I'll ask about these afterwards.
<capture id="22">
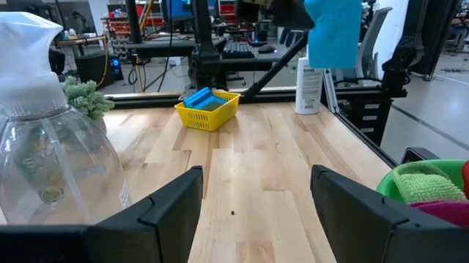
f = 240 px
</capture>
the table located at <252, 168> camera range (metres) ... 0.437
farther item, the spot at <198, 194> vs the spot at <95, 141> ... spot at <95, 141>
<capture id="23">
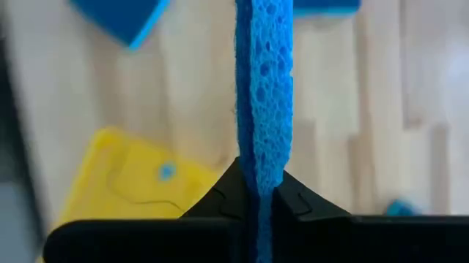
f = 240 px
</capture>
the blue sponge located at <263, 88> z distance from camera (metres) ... 0.069
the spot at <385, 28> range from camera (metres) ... 0.218
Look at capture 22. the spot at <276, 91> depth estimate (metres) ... 0.801
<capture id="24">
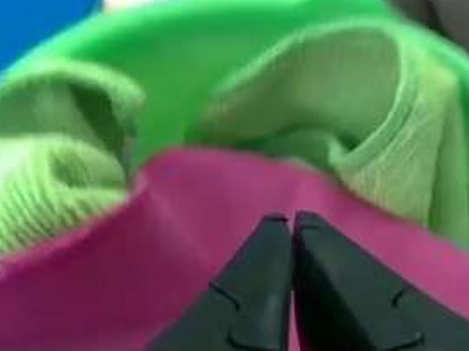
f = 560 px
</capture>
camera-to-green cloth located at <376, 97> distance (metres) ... 0.154
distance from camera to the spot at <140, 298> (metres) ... 0.127
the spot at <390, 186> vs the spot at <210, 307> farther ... spot at <390, 186>
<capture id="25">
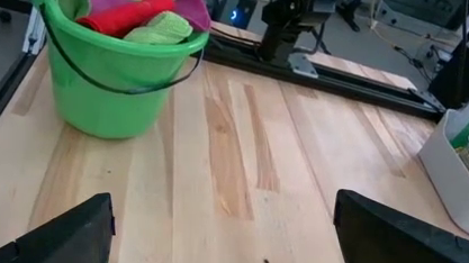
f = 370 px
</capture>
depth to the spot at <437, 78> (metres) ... 3.663
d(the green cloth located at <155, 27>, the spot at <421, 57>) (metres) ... 4.639
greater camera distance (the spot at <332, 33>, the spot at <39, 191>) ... spot at <332, 33>
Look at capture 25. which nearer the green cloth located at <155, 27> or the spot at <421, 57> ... green cloth located at <155, 27>
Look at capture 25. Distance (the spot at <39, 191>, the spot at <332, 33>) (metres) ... 4.021
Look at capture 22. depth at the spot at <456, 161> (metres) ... 0.194
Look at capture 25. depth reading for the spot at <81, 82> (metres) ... 0.324
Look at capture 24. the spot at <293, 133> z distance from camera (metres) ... 0.172
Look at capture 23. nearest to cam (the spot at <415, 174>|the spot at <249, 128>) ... spot at <249, 128>
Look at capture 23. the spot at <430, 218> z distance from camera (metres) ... 0.035
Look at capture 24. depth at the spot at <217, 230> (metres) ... 0.153
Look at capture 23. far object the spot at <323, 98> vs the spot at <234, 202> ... spot at <323, 98>
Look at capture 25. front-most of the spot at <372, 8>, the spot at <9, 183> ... spot at <9, 183>
